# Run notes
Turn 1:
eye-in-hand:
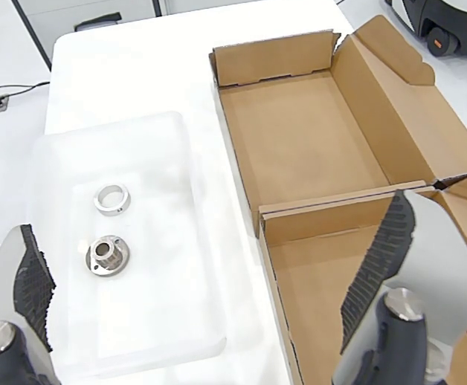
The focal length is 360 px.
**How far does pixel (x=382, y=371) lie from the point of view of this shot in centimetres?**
~6.6 centimeters

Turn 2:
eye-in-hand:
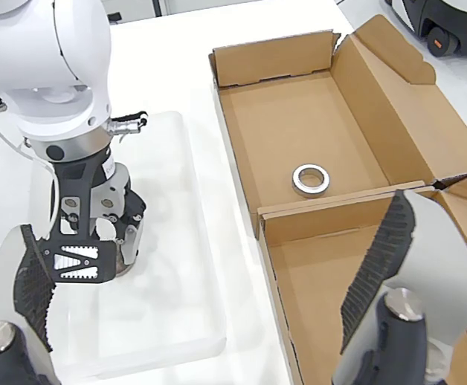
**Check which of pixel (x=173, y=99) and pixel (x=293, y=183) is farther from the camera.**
pixel (x=173, y=99)

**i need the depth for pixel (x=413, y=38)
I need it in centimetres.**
~174.9 centimeters

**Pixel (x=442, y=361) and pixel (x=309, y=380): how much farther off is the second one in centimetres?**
~29.4 centimeters

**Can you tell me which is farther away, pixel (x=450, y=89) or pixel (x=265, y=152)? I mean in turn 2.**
pixel (x=450, y=89)

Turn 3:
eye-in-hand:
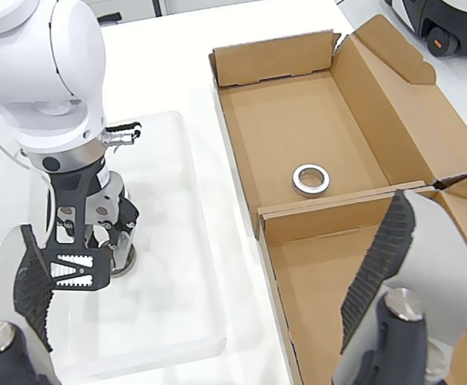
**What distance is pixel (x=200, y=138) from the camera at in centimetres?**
~57.0 centimeters

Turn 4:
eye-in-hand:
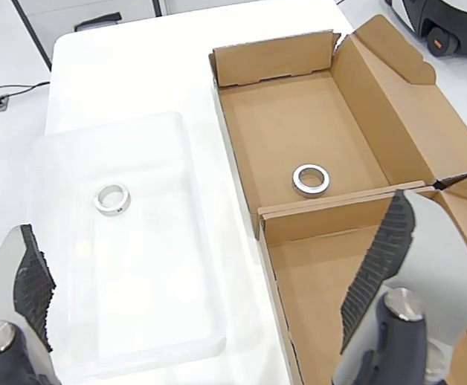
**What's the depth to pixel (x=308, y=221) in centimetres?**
~43.1 centimeters

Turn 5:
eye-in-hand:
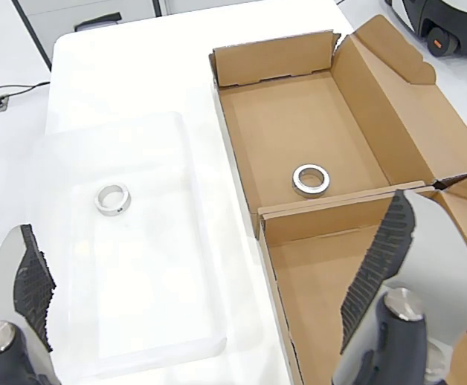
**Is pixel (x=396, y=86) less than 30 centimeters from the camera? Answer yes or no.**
no

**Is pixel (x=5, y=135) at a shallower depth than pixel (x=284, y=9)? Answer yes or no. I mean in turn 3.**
no

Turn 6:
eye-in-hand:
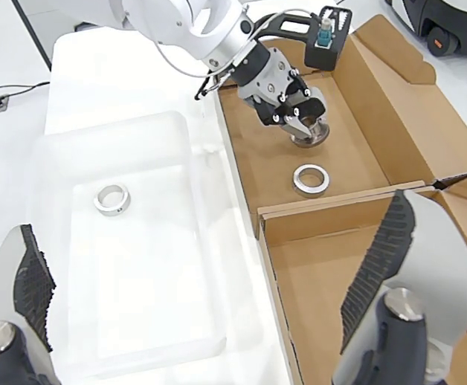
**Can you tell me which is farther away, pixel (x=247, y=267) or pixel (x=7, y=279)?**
pixel (x=247, y=267)

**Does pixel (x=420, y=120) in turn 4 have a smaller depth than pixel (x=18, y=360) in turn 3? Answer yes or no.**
no

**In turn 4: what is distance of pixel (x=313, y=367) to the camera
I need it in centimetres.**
~37.7 centimeters

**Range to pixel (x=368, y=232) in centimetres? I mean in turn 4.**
~46.6 centimeters

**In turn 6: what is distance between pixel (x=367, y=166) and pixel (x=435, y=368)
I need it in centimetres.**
~48.0 centimeters

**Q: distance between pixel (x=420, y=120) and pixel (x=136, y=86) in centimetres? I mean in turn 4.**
~47.4 centimeters

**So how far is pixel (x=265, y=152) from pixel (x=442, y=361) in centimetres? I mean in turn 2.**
~47.8 centimeters

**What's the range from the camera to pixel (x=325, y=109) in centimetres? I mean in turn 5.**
~59.4 centimeters

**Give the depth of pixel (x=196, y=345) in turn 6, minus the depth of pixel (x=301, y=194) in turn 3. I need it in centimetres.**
-9.9 centimeters

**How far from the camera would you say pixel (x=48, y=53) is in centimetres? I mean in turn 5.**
~106.8 centimeters

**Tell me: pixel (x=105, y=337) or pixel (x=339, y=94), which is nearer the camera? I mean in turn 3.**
pixel (x=105, y=337)

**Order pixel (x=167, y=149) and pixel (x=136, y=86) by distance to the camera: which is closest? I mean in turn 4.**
pixel (x=167, y=149)

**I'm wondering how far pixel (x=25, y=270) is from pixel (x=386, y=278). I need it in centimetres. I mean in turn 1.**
~9.5 centimeters

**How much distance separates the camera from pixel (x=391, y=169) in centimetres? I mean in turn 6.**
~50.5 centimeters

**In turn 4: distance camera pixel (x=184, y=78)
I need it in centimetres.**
~64.6 centimeters

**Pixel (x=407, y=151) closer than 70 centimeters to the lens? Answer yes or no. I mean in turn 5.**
yes

